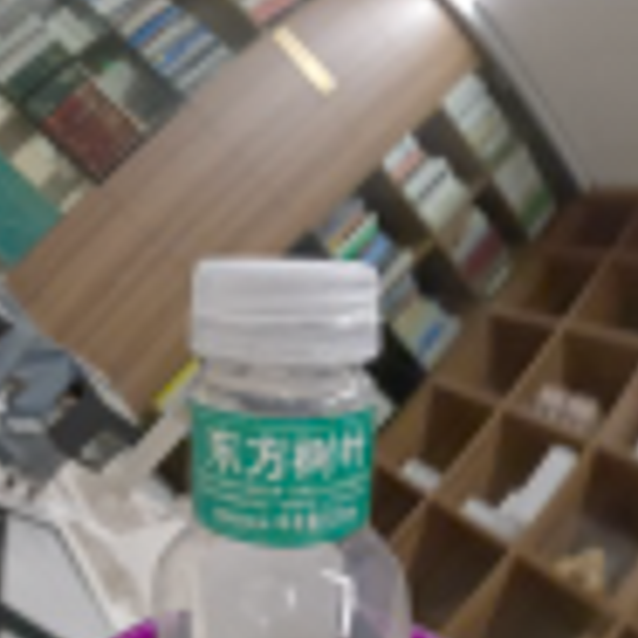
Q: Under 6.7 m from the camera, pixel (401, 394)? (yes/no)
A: Yes.
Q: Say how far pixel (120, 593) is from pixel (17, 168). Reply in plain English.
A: Pixel (17, 168) lies at a distance from pixel (120, 593) of about 1.86 m.
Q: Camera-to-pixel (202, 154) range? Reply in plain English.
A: In camera coordinates, pixel (202, 154) has a depth of 2.31 m.
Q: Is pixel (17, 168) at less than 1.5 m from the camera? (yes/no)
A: No.
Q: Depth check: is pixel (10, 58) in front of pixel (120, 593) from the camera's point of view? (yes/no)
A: No.
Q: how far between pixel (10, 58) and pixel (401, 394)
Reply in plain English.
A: The straight-line distance between pixel (10, 58) and pixel (401, 394) is 2.54 m.
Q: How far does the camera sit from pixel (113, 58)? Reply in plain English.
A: The distance between the lens and pixel (113, 58) is 2.21 m.
